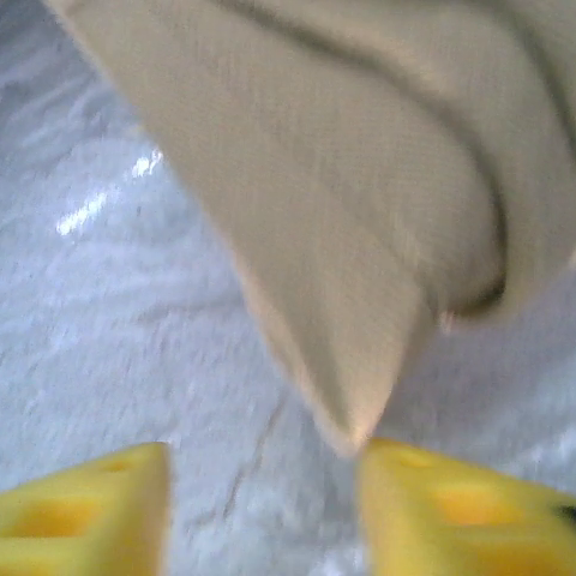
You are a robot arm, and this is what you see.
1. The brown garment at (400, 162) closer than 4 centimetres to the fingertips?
no
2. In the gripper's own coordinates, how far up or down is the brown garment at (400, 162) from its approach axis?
5.2 centimetres up
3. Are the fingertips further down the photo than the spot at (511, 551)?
no
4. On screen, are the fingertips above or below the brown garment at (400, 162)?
below
